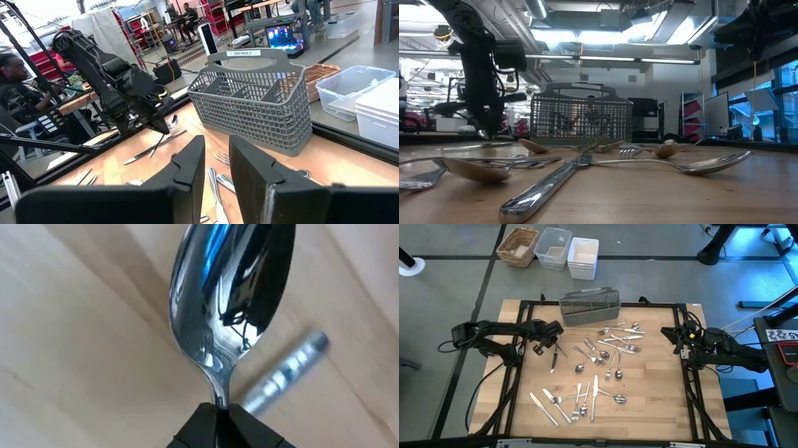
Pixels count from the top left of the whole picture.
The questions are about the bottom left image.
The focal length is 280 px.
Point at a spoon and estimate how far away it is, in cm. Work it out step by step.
Position in the image: (233, 288)
Opposite edges: (170, 286), (272, 317)
Size in the image = sqrt((272 - 170)^2 + (317 - 286)^2) = 107 px
Physical size: about 3.7 cm
Distance = focal length * physical size / size in the image = 280 * 3.7 / 107 = 9.7 cm
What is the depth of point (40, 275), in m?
0.09
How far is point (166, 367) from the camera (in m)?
0.12
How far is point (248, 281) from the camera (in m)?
0.09
